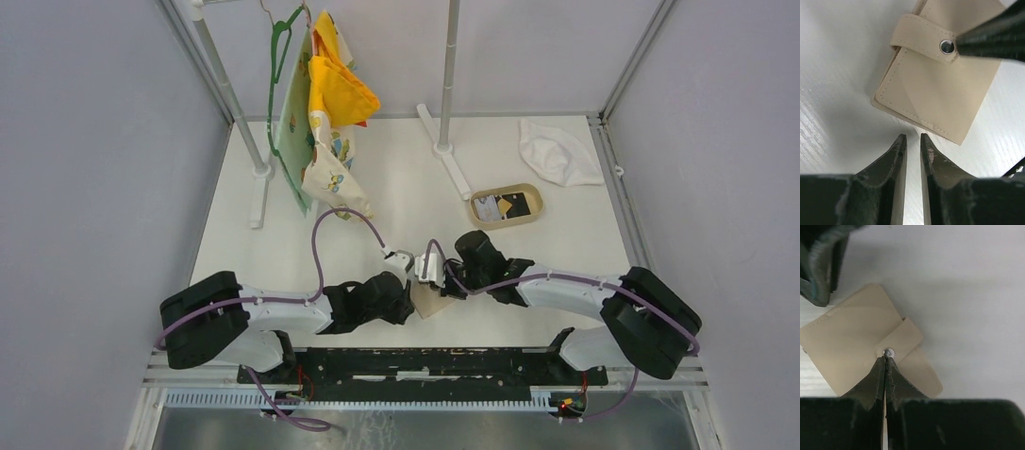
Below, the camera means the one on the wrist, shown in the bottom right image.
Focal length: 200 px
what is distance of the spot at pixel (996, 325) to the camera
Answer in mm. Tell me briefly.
Maybe 203 millimeters.

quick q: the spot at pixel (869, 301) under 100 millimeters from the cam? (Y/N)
N.

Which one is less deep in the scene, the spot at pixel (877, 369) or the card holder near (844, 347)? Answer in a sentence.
The spot at pixel (877, 369) is nearer.

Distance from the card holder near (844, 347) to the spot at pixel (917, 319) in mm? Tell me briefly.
approx 68 millimeters

